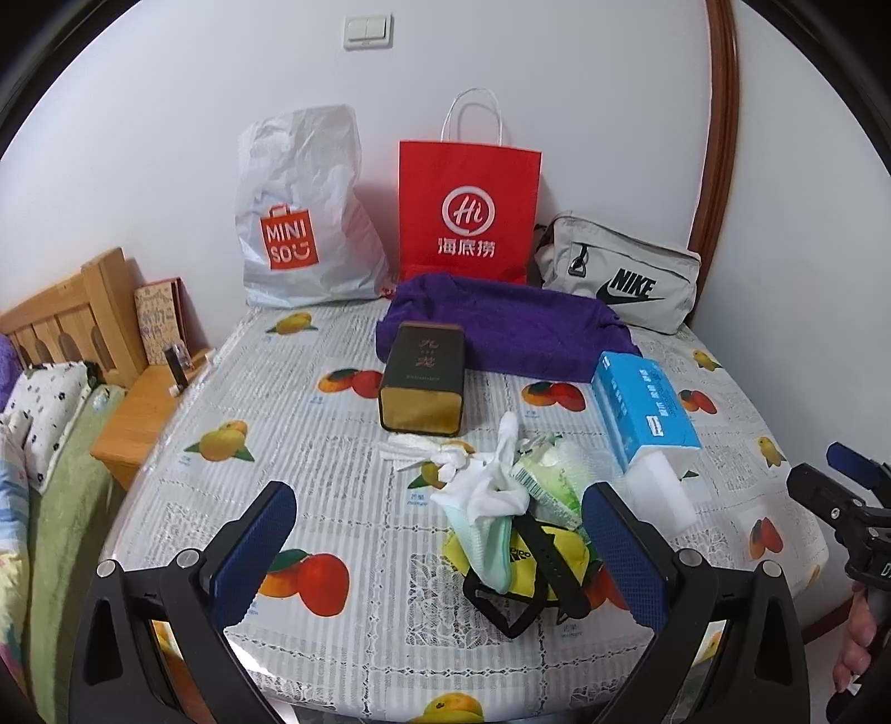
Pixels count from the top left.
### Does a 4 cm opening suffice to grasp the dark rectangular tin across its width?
No

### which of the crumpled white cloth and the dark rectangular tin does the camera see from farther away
dark rectangular tin

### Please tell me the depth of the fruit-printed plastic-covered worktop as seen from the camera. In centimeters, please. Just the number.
35.3

